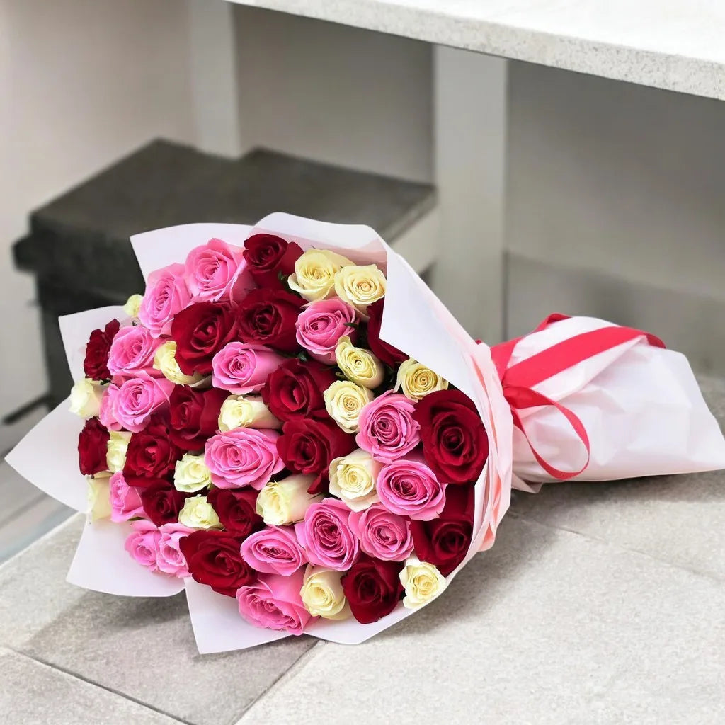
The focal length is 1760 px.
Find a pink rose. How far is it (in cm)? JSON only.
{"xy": [243, 457], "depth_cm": 125.8}
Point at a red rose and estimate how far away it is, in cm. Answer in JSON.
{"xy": [452, 435], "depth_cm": 122.9}
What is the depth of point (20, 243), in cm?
185.7
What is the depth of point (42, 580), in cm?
141.3
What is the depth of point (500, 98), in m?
1.77
